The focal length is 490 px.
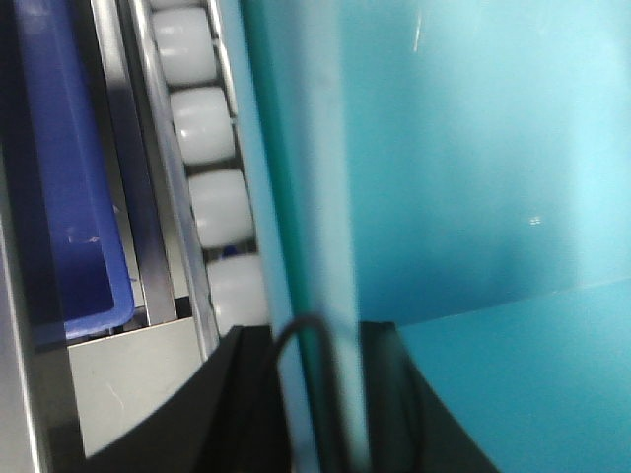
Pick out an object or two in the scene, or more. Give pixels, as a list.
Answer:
- royal-blue crate [70,197]

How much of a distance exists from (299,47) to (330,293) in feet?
0.179

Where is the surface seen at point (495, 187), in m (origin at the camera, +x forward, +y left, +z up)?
(0.221, -0.086, 0.012)

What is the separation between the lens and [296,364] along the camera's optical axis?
8.9 centimetres

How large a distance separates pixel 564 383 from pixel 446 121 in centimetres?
11.7

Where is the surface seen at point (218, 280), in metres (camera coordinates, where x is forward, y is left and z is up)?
(0.197, 0.035, -0.026)

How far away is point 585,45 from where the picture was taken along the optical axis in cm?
22.0

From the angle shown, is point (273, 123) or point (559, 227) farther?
point (559, 227)

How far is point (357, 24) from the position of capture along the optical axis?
0.218m

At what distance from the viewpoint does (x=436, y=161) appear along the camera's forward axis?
222 millimetres

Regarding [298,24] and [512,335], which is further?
[512,335]

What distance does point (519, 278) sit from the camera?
0.742ft

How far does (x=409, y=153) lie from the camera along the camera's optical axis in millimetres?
222

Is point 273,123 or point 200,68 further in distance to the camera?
point 200,68

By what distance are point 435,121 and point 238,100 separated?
0.440 ft

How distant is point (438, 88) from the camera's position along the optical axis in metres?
0.220

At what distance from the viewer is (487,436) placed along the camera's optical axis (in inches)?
6.50
